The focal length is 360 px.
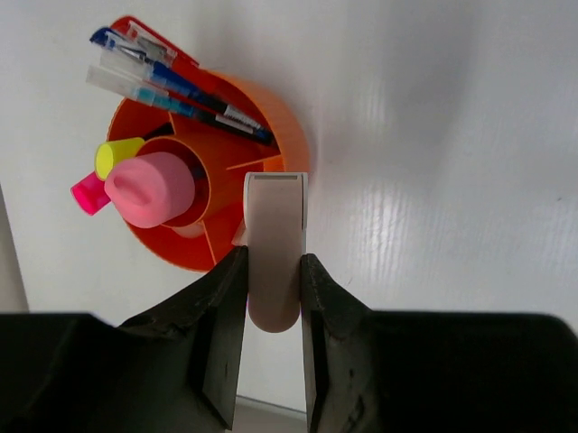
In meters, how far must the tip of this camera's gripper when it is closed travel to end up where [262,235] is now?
0.013

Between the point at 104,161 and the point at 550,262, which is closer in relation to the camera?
the point at 104,161

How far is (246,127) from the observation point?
0.864ft

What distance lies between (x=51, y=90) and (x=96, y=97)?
0.199 ft

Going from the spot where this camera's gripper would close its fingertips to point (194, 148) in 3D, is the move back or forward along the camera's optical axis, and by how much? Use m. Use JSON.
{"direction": "forward", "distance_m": 0.073}

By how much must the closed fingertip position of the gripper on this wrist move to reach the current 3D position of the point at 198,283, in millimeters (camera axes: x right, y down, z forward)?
(-21, 2, -44)

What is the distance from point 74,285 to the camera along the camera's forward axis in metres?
0.463

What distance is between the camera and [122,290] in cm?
43.9

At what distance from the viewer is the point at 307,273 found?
0.118m

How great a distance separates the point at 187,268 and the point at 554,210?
0.293m

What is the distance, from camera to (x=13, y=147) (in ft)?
1.392

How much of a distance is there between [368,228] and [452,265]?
0.262 ft

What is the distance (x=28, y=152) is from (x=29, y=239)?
12.0cm

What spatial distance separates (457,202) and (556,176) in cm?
7.2

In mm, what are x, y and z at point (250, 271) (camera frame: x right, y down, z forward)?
(-16, 21, 144)

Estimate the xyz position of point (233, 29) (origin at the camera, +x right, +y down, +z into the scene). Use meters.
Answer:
(-0.049, -0.167, 0.309)

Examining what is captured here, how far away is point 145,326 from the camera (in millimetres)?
71

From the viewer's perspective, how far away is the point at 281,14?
294 millimetres

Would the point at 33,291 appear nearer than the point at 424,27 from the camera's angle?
No

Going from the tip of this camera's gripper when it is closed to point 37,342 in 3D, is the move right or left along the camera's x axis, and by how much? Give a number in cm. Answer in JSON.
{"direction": "left", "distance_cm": 1.7}

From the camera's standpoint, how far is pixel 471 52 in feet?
0.863

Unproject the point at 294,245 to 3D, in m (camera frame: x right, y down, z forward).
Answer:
(0.002, 0.010, 0.142)

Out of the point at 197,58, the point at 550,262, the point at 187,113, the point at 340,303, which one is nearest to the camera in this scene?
the point at 340,303

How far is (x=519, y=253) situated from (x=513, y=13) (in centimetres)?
18.4

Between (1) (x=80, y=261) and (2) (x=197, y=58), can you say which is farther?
(1) (x=80, y=261)

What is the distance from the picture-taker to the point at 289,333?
0.383 meters

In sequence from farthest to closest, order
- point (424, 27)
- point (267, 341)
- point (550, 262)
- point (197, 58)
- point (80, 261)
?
point (80, 261), point (267, 341), point (197, 58), point (550, 262), point (424, 27)
